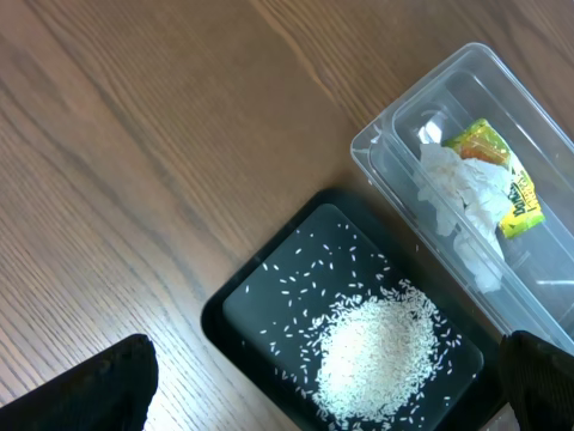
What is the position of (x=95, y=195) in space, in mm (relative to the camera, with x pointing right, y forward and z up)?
(-189, 405, 20)

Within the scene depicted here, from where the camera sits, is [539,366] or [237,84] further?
[237,84]

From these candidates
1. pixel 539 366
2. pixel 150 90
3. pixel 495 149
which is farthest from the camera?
pixel 150 90

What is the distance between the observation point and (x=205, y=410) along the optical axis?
0.383m

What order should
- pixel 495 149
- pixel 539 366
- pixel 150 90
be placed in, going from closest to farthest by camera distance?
pixel 539 366 → pixel 495 149 → pixel 150 90

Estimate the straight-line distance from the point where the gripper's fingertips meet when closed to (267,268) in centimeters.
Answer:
30.8

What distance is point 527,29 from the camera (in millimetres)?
459

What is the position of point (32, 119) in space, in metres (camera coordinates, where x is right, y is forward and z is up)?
(-0.253, 0.412, 0.096)

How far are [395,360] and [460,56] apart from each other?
12.42 inches

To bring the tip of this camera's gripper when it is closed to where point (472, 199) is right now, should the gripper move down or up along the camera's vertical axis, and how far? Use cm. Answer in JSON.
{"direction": "up", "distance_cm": 5.0}

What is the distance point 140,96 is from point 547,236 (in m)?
0.475

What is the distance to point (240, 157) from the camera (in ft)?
1.368

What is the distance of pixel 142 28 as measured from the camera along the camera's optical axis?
1.413 ft

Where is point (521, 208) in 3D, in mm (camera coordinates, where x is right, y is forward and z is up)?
(248, 385, 7)

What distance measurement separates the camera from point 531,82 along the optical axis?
44.9cm

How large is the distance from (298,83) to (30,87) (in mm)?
272

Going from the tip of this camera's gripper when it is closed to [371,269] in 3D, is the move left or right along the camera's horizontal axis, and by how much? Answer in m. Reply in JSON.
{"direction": "right", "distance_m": 0.081}

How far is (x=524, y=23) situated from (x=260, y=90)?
1.136ft

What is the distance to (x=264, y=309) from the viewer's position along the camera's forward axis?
397 mm

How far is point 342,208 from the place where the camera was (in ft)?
1.350

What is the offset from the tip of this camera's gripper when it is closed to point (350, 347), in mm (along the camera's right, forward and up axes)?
(58, 300, -102)

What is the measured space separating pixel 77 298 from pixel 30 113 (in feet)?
0.629

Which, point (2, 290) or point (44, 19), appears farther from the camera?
point (44, 19)

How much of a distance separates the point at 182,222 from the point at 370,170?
0.204 m

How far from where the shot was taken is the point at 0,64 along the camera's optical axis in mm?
419

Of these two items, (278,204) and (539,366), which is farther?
(278,204)

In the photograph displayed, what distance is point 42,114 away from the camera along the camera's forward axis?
1.357 feet
